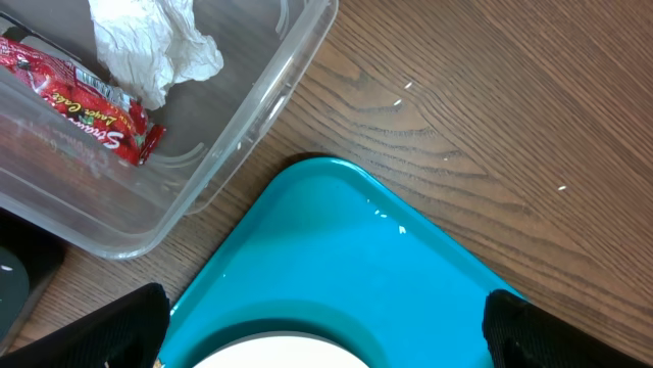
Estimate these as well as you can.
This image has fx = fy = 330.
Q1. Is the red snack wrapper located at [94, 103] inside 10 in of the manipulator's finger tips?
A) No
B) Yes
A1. B

